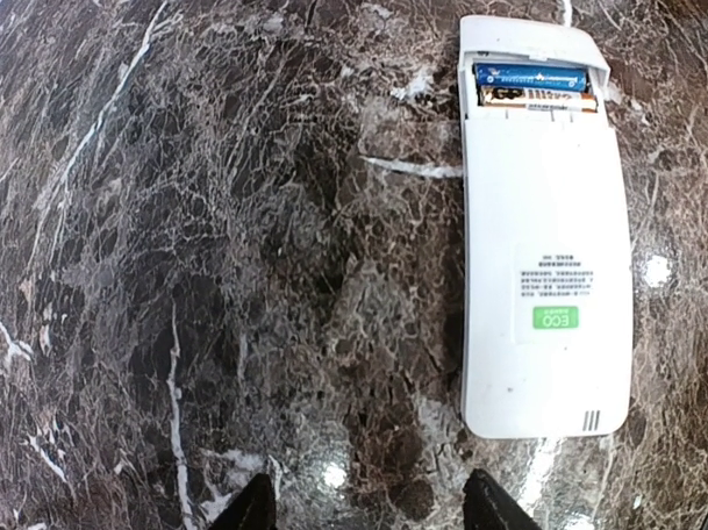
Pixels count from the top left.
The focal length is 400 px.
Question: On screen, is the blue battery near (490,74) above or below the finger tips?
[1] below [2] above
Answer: [2] above

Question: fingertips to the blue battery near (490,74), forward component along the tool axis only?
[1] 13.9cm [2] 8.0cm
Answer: [2] 8.0cm

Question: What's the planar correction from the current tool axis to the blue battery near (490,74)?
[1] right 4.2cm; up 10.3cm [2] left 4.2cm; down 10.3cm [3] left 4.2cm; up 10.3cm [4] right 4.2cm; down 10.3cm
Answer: [1] right 4.2cm; up 10.3cm

